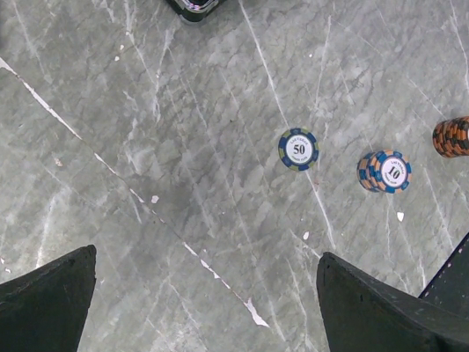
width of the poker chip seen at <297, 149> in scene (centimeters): 3.9
